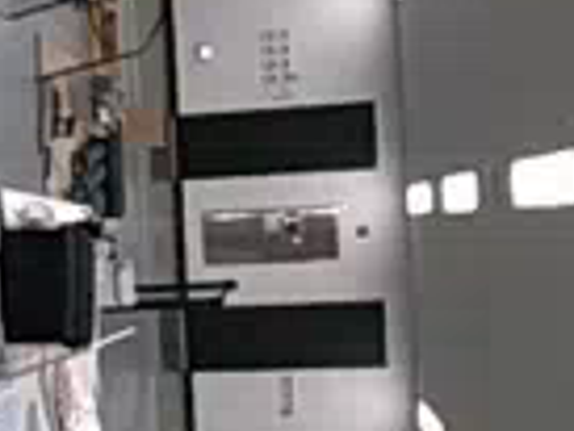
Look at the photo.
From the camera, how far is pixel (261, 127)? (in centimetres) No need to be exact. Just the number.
1013
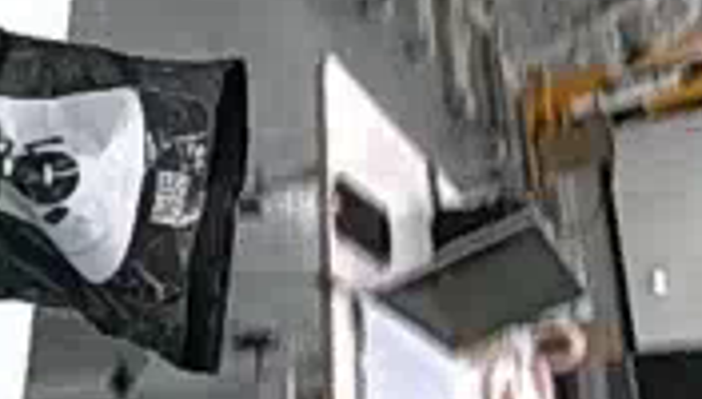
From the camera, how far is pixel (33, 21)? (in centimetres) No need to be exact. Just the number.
51
